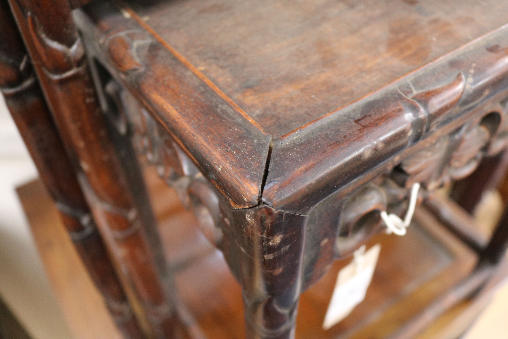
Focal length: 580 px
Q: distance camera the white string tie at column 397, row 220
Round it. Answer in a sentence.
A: It's roughly 8 inches from the lens.
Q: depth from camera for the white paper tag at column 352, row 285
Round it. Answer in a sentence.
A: I'd say 11 inches.
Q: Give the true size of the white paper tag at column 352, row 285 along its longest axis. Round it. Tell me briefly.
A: About 2 inches, I think.
